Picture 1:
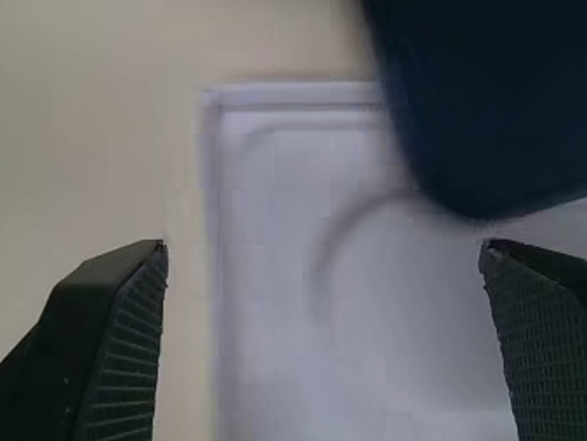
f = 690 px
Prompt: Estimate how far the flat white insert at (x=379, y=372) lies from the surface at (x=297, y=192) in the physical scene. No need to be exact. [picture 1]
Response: The real-world distance between the surface at (x=297, y=192) and the flat white insert at (x=379, y=372) is approximately 43 millimeters.

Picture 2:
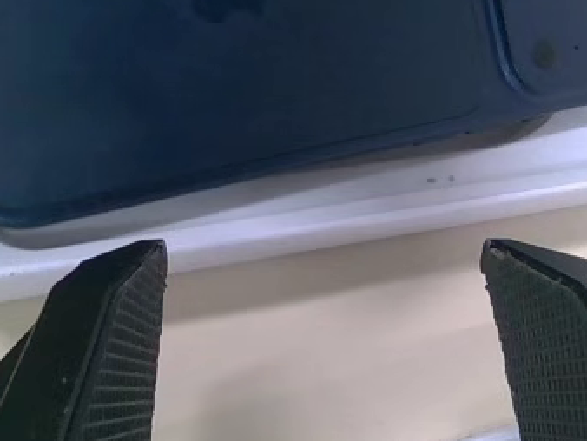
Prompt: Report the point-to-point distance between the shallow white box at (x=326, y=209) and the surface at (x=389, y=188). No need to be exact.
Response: The distance separating the shallow white box at (x=326, y=209) and the surface at (x=389, y=188) is roughly 16 millimeters.

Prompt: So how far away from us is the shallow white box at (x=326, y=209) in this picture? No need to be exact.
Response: The depth of the shallow white box at (x=326, y=209) is 149 millimeters.

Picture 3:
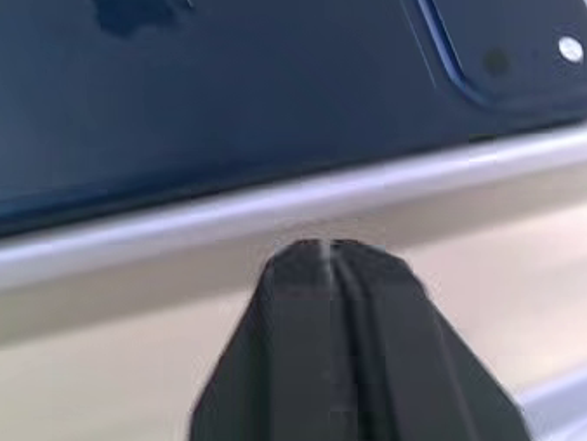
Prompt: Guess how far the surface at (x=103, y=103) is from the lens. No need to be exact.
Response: Relative to the camera, the surface at (x=103, y=103) sits at a depth of 130 millimeters.

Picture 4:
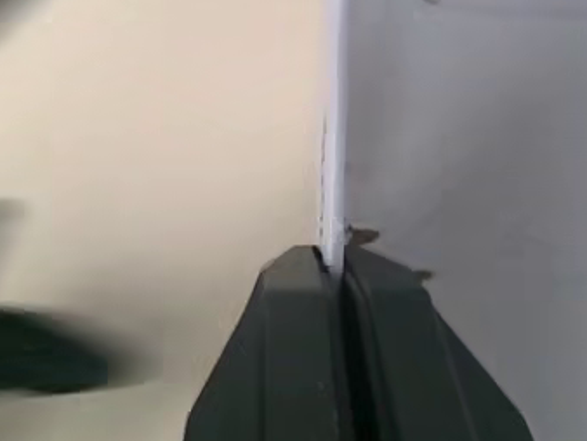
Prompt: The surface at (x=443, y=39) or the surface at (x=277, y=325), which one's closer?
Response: Between the surface at (x=277, y=325) and the surface at (x=443, y=39), the one that comes first in depth is the surface at (x=277, y=325).

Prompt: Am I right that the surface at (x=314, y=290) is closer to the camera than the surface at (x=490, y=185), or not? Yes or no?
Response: Yes.

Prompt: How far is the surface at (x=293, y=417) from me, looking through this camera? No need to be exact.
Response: The depth of the surface at (x=293, y=417) is 62 millimeters.

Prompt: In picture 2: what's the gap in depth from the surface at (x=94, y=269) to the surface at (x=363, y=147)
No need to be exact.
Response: The distance from the camera to the surface at (x=363, y=147) exceeds that to the surface at (x=94, y=269) by 62 millimeters.

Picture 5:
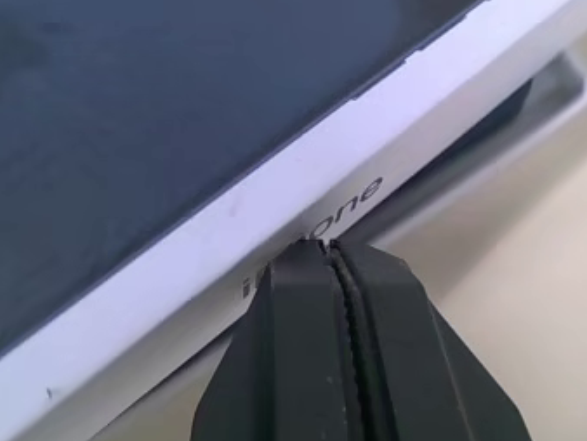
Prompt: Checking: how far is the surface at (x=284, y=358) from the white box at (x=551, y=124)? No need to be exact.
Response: The distance of the surface at (x=284, y=358) from the white box at (x=551, y=124) is about 103 millimeters.

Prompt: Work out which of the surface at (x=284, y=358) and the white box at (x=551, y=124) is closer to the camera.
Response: In the comparison between the surface at (x=284, y=358) and the white box at (x=551, y=124), the closer to the camera is the surface at (x=284, y=358).

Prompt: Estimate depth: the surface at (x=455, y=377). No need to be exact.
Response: From the lens, the surface at (x=455, y=377) is about 67 millimeters away.

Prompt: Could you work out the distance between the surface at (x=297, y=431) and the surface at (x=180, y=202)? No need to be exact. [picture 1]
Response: The distance from the surface at (x=297, y=431) to the surface at (x=180, y=202) is 55 millimeters.

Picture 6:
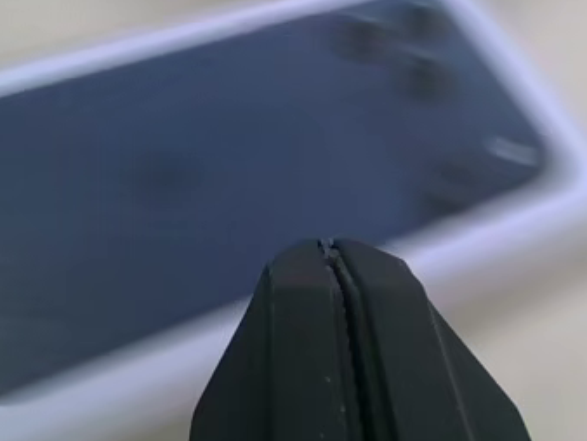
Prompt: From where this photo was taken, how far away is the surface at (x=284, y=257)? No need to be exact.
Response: The surface at (x=284, y=257) appears at a camera distance of 85 millimeters.

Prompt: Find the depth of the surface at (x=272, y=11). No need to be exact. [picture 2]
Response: The camera is separated from the surface at (x=272, y=11) by 139 millimeters.

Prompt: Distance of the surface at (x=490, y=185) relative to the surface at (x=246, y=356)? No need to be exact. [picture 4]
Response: The Euclidean distance from the surface at (x=246, y=356) to the surface at (x=490, y=185) measures 76 millimeters.

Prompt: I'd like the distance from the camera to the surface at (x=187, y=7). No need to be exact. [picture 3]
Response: The surface at (x=187, y=7) lies at roughly 142 millimeters from the camera.

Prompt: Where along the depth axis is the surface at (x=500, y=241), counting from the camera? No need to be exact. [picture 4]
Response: The distance from the camera to the surface at (x=500, y=241) comes out to 128 millimeters.

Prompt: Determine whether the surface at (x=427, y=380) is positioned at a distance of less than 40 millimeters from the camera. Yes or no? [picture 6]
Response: No.

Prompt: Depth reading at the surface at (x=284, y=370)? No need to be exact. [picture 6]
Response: The surface at (x=284, y=370) lies at roughly 66 millimeters from the camera.

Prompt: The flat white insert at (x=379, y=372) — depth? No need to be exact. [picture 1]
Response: The camera depth at the flat white insert at (x=379, y=372) is 138 millimeters.

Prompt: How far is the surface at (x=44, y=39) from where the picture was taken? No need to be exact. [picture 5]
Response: Along the camera's viewing axis, the surface at (x=44, y=39) is 97 millimeters out.

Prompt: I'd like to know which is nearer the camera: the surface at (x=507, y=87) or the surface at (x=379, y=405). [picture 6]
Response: Of the surface at (x=507, y=87) and the surface at (x=379, y=405), the camera is closer to the surface at (x=379, y=405).

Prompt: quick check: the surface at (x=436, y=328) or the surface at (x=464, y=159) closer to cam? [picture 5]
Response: When the surface at (x=436, y=328) and the surface at (x=464, y=159) are compared by distance to the camera, the closer is the surface at (x=436, y=328).

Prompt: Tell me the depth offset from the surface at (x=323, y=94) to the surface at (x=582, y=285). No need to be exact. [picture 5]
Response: Relative to the surface at (x=323, y=94), the surface at (x=582, y=285) is further back by 42 millimeters.

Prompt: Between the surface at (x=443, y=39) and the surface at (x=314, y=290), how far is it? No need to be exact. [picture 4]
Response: A straight line from the surface at (x=314, y=290) to the surface at (x=443, y=39) would be 77 millimeters long.

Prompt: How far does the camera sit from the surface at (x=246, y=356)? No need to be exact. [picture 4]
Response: The surface at (x=246, y=356) sits 68 millimeters from the camera.

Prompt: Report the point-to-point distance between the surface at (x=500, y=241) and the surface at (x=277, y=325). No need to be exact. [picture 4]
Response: A straight line from the surface at (x=500, y=241) to the surface at (x=277, y=325) would be 70 millimeters long.

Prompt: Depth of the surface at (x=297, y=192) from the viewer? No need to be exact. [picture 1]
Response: From where the picture was taken, the surface at (x=297, y=192) is about 153 millimeters away.

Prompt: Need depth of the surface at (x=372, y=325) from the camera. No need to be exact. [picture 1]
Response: As far as I can tell, the surface at (x=372, y=325) is 142 millimeters from the camera.

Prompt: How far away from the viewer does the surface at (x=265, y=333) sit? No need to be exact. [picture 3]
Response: The surface at (x=265, y=333) has a depth from the camera of 72 millimeters.

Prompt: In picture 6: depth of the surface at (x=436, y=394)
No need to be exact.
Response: The surface at (x=436, y=394) lies at roughly 65 millimeters from the camera.

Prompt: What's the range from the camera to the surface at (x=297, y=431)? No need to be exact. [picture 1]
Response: The distance between the lens and the surface at (x=297, y=431) is 133 millimeters.

